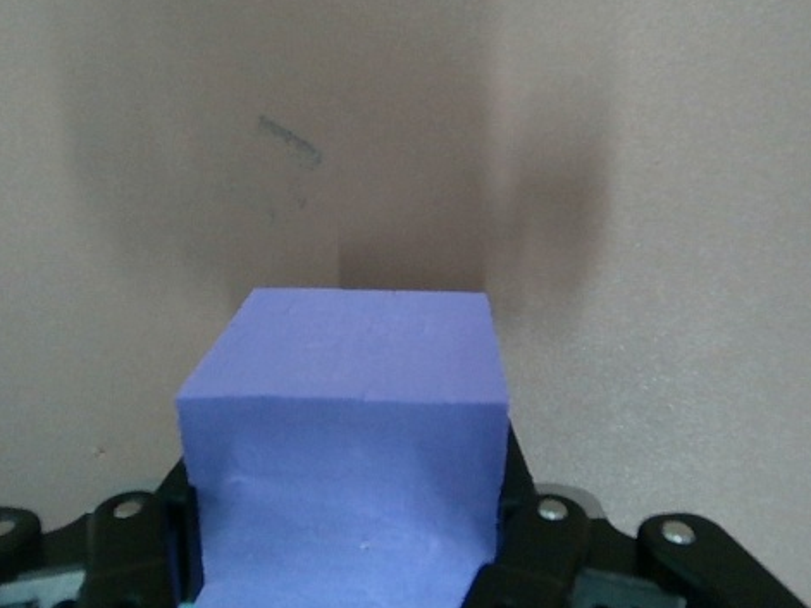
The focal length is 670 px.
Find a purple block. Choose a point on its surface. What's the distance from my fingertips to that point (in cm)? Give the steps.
Where the fingertips would meet: pixel (359, 471), depth: about 16.4 cm
Purple block: pixel (345, 410), depth: about 11.5 cm
Ahead = object depth - fingertip depth = 11.5 - 16.4 = -4.9 cm
Right of the fingertips: about 0.1 cm
Down from the fingertips: about -2.9 cm
Total distance = sqrt(ahead^2 + right^2 + down^2) = sqrt((-4.9)^2 + 0.1^2 + (-2.9)^2) = 5.7 cm
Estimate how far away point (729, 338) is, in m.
0.172
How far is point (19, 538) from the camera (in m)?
0.104
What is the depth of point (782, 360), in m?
0.171
